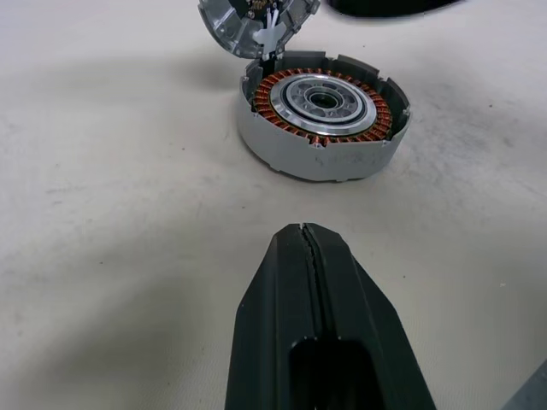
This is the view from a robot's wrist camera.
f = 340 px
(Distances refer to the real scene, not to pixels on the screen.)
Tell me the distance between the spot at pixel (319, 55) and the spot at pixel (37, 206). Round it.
Close to 7 inches.
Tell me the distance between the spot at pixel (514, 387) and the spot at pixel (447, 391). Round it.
Close to 1 inch.
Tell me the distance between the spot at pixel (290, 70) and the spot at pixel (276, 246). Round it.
Close to 6 inches.
